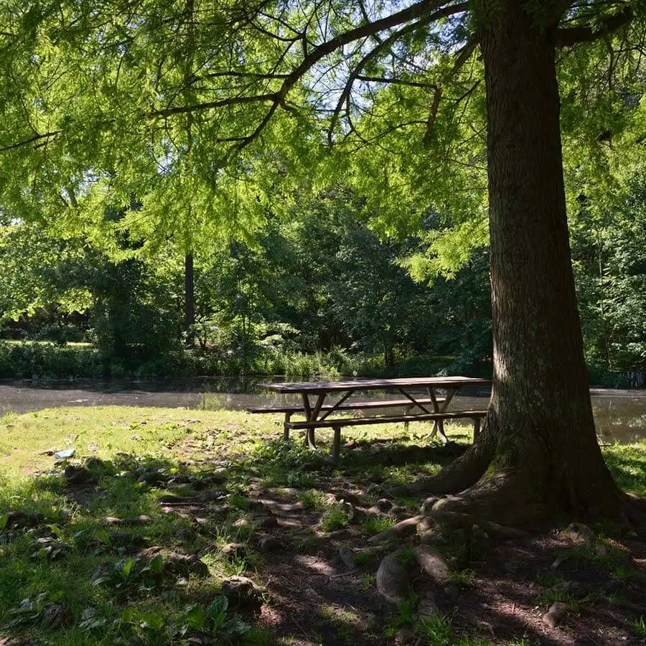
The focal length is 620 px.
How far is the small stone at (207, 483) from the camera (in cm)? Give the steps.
Endpoints: (192, 485), (226, 478)
Physical size ≈ 32.9 cm
Apparent size = sqrt((226 - 192)^2 + (485 - 478)^2) = 35 px
Depth = focal length * physical size / apparent size = 620 * 32.9 / 35 = 582.8 cm
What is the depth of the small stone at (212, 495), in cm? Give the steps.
Endpoints: (199, 496), (225, 494)
Physical size ≈ 22.3 cm
Apparent size = sqrt((225 - 199)^2 + (496 - 494)^2) = 26 px
Depth = focal length * physical size / apparent size = 620 * 22.3 / 26 = 531.8 cm
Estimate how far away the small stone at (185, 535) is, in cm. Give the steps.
Endpoints: (175, 534), (196, 534)
Physical size ≈ 14.0 cm
Apparent size = 196 - 175 = 21 px
Depth = focal length * physical size / apparent size = 620 * 14.0 / 21 = 413.3 cm
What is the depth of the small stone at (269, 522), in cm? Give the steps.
Endpoints: (258, 523), (278, 523)
Physical size ≈ 14.4 cm
Apparent size = 278 - 258 = 20 px
Depth = focal length * physical size / apparent size = 620 * 14.4 / 20 = 446.4 cm
